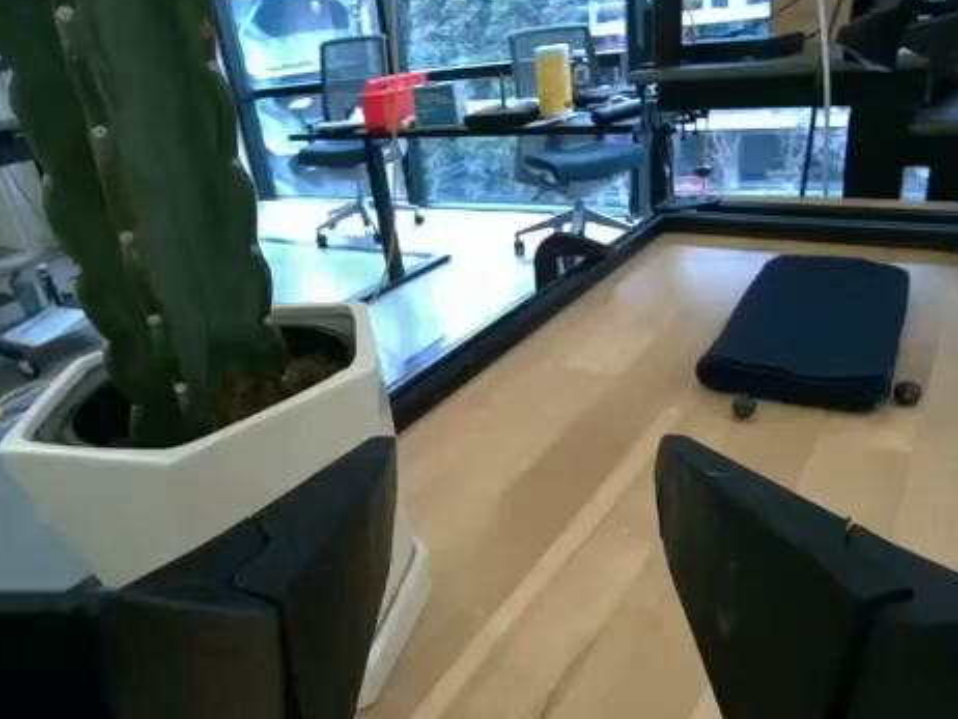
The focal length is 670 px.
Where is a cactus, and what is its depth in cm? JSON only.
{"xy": [102, 36], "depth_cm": 19.3}
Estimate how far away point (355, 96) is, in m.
3.468
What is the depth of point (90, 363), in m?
0.278
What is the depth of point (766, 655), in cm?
7.4
